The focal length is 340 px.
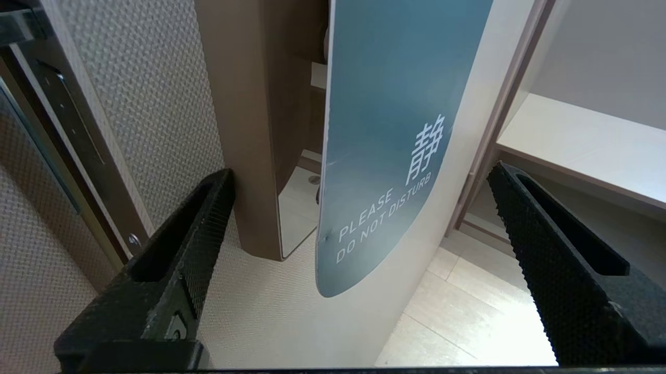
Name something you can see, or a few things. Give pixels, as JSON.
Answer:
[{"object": "white shelf", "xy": [588, 145]}]

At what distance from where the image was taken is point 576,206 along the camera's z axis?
1.222m
